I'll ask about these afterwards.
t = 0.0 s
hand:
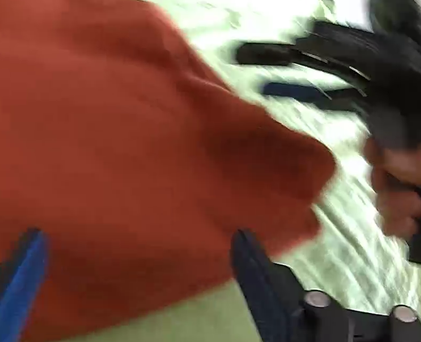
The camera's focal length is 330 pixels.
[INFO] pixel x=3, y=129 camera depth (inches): 6.4
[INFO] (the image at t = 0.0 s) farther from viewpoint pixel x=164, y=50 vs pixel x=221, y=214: pixel x=164, y=50
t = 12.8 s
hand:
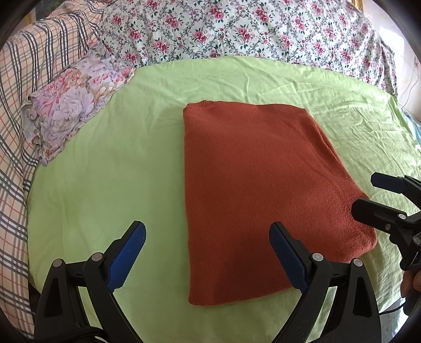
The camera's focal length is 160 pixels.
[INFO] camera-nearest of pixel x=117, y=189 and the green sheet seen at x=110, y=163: pixel x=117, y=189
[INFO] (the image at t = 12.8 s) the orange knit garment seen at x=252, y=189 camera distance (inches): 6.6
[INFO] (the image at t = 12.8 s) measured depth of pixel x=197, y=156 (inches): 8.0
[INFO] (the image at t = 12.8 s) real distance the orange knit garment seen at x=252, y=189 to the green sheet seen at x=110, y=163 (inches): 10.0
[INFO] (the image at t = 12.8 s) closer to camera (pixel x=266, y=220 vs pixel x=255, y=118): pixel x=266, y=220
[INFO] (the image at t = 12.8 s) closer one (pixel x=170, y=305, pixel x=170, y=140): pixel x=170, y=305
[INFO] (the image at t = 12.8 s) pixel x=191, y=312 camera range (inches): 4.8
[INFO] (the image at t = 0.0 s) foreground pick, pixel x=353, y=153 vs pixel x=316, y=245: pixel x=316, y=245
